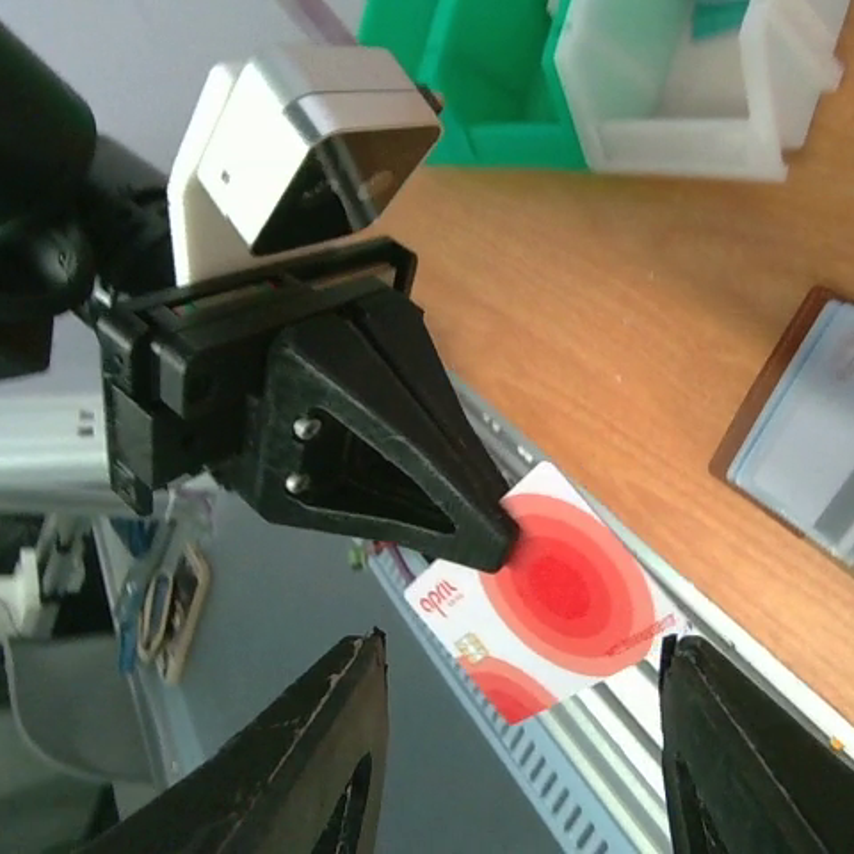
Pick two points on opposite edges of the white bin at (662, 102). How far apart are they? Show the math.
Real size ~ 13.2 cm
Edge pixels: (564, 90), (831, 90)
Apparent size = 831 - 564 = 267 px
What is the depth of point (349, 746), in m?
0.082
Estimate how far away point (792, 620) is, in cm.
31.4
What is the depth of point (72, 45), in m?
0.543
